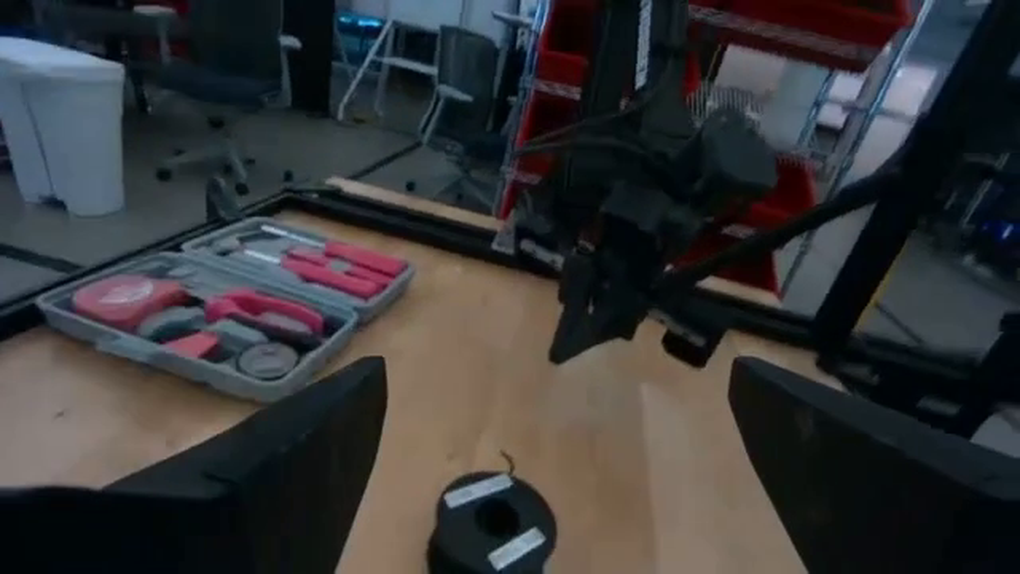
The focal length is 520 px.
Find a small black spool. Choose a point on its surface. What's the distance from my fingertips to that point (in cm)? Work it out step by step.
Where the fingertips would meet: at (561, 381), depth ≈ 11.0 cm
Small black spool: at (480, 525), depth ≈ 28.1 cm
Forward = object depth − fingertip depth = 28.1 − 11.0 = 17.1 cm
Right of the fingertips ≈ -2.8 cm
Down from the fingertips ≈ 10.9 cm
Straight-line distance = √(forward² + right² + down²) = √(17.1² + (-2.8)² + 10.9²) = 20.5 cm
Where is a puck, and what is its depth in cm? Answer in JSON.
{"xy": [266, 359], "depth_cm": 38.1}
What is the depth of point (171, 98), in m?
3.622
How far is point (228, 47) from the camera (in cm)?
272.4
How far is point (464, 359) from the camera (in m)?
0.469
